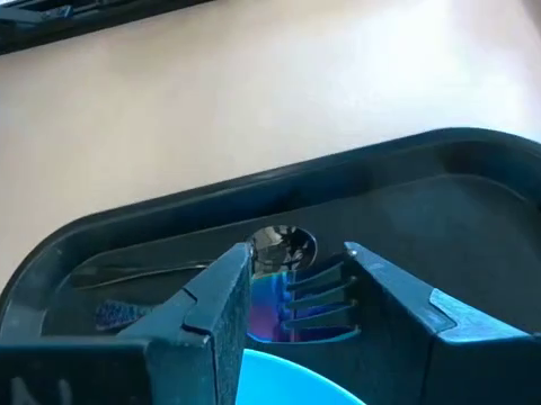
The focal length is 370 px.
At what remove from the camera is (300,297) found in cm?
22.8

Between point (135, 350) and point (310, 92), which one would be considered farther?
point (310, 92)

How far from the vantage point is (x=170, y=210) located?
256mm

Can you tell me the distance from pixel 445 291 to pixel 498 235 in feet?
0.162

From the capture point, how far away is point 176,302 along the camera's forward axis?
2.72 inches

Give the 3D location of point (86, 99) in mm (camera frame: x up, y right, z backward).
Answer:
(108, -192, -374)

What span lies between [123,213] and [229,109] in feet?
0.434

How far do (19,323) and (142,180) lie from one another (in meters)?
0.135

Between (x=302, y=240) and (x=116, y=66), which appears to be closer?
(x=302, y=240)

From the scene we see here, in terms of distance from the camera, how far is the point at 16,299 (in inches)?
9.92

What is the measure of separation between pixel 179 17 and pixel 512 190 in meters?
0.379

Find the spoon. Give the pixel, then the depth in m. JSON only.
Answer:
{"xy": [282, 244], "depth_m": 0.241}

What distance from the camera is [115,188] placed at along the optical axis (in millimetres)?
307

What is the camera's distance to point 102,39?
42.5cm

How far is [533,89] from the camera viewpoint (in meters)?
0.270

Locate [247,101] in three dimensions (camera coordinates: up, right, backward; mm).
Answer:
(91, -21, -328)

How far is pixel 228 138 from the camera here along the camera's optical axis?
310mm

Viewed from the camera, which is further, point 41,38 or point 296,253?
point 41,38
